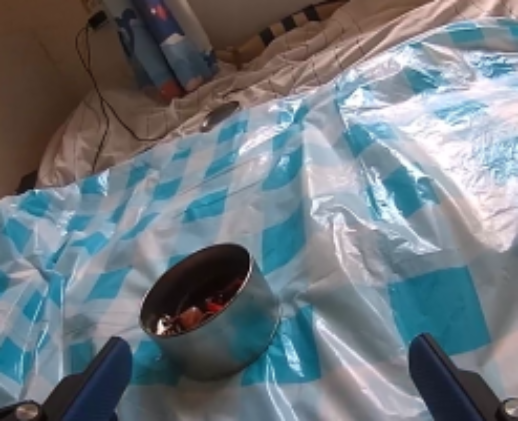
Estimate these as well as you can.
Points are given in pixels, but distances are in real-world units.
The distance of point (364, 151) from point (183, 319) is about 23 cm.
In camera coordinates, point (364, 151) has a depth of 33 cm.
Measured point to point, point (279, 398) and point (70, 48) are 137 cm apart.
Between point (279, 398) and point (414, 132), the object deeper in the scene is point (414, 132).
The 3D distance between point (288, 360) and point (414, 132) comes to 25 cm.
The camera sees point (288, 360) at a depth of 20 cm.
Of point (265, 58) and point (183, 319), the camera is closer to point (183, 319).
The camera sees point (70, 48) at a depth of 105 cm.
